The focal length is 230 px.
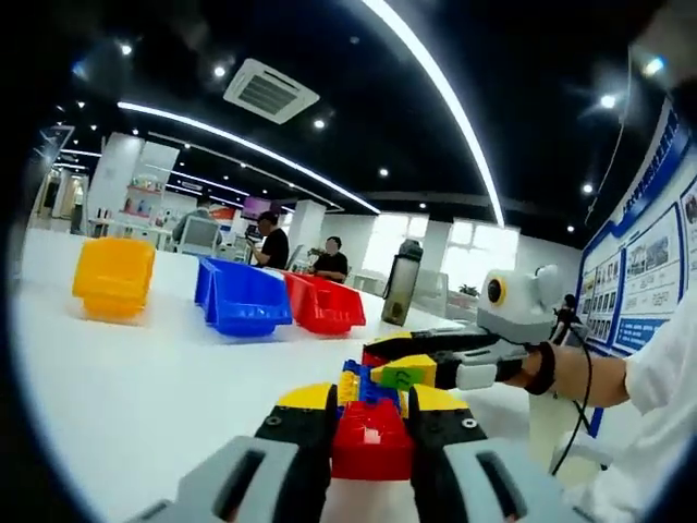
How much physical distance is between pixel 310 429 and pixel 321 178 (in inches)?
194.19

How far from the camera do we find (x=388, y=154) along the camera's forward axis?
3.33 meters

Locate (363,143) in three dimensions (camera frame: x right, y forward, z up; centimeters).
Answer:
(-0.8, 311.7, 215.4)

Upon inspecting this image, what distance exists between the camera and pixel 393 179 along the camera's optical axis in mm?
4231

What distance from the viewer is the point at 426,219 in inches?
211.80

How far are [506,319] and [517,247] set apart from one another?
513.5 cm

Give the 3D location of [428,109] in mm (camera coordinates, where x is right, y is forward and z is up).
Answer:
(737, 1998, 1958)

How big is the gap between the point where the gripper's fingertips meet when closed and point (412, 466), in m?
0.07

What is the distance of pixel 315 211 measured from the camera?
6.27 meters

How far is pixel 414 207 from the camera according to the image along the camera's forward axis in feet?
17.65

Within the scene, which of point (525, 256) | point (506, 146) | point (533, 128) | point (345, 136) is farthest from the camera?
point (525, 256)

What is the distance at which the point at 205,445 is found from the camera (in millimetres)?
89

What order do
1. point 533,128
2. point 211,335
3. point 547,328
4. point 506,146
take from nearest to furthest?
point 547,328, point 211,335, point 533,128, point 506,146

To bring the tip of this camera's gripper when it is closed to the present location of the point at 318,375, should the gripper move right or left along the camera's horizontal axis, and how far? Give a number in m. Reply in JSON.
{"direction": "left", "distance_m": 0.048}

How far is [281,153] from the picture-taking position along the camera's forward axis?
145.09 inches

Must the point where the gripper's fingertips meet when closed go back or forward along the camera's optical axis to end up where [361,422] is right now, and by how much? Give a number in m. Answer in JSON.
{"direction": "back", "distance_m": 0.040}

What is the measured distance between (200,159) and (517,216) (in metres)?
7.28

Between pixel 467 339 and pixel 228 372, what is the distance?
242 mm

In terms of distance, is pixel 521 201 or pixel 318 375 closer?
pixel 318 375

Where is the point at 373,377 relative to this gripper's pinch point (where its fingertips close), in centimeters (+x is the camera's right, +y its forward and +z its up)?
(0.9, 3.6, -2.0)

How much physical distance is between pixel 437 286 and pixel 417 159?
255.1cm

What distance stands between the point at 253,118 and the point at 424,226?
4.40 m

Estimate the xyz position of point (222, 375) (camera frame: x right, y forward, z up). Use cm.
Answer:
(-13.2, 17.3, -8.8)

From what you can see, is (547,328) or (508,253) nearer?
(547,328)

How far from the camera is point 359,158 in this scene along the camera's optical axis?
367.3 cm

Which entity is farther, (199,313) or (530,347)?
(199,313)

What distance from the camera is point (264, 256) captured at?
2350 mm
